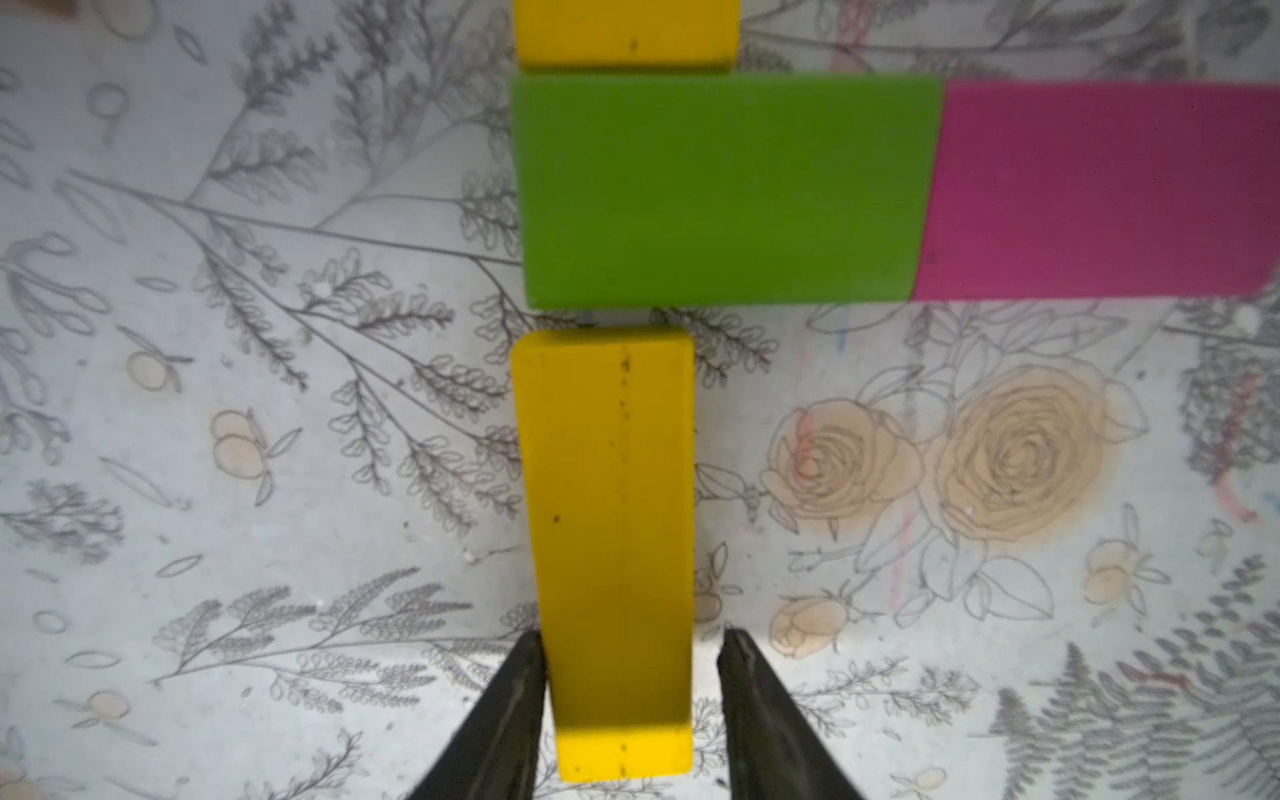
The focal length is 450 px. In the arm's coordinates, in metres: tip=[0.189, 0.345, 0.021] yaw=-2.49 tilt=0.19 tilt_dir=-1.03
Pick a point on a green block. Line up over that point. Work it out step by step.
Green block: pixel (721, 191)
Where the gripper would land: (636, 655)
Gap right in the picture: about 0.011 m
Gap up in the picture: about 0.084 m
Picture right, in the arm's axes = (cos(yaw), sin(yaw)) = (cos(-2.49), sin(-2.49)) = (-0.795, -0.606)
Picture up, in the arm's axes = (-sin(yaw), cos(yaw)) = (0.606, -0.795)
Move = gap right * picture right + gap up * picture up = 0.011 * (-0.795, -0.606) + 0.084 * (0.606, -0.795) = (0.042, -0.073) m
Goal = tip + move = (0.189, 0.345) + (0.042, -0.073) = (0.231, 0.272) m
Length of the move = sqrt(0.042^2 + (-0.073)^2) = 0.084 m
Lined up before the move (within 0.02 m)? 0.084 >= 0.02, so no
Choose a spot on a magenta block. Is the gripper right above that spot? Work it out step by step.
Magenta block: pixel (1101, 191)
Where the gripper would land: (636, 655)
Gap right in the picture: about 0.071 m
Gap up in the picture: about 0.085 m
Picture right, in the arm's axes = (cos(yaw), sin(yaw)) = (cos(-2.49), sin(-2.49)) = (-0.795, -0.606)
Picture up, in the arm's axes = (-sin(yaw), cos(yaw)) = (0.606, -0.795)
Move = gap right * picture right + gap up * picture up = 0.071 * (-0.795, -0.606) + 0.085 * (0.606, -0.795) = (-0.005, -0.111) m
Goal = tip + move = (0.189, 0.345) + (-0.005, -0.111) = (0.184, 0.234) m
Length of the move = sqrt((-0.005)^2 + (-0.111)^2) = 0.111 m
Lined up (within 0.02 m)? 0.111 >= 0.02, so no
